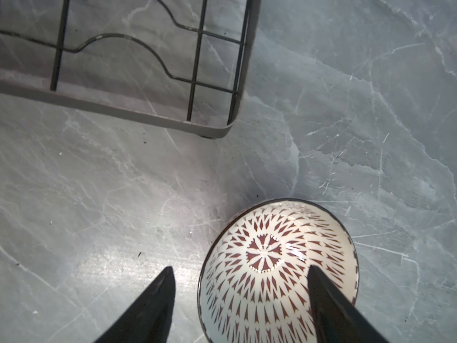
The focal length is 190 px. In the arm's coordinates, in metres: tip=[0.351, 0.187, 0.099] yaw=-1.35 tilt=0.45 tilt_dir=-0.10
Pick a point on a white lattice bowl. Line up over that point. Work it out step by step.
White lattice bowl: pixel (286, 235)
Spot straight below the gripper: (225, 220)
Offset right in the picture ≈ 0.052 m
Offset up in the picture ≈ -0.010 m
Picture right, in the arm's axes = (cos(yaw), sin(yaw)) = (cos(-1.35), sin(-1.35)) = (0.219, -0.976)
Picture up, in the arm's axes = (-sin(yaw), cos(yaw)) = (0.976, 0.219)
Move = offset right * picture right + offset up * picture up = 0.052 * (0.219, -0.976) + (-0.010) * (0.976, 0.219) = (0.002, -0.053) m
Target = tip + move = (0.351, 0.187) + (0.002, -0.053) = (0.353, 0.134) m
Distance to move = sqrt(0.002^2 + (-0.053)^2) = 0.053 m
Lined up already (within 0.02 m)? 0.053 >= 0.02, so no
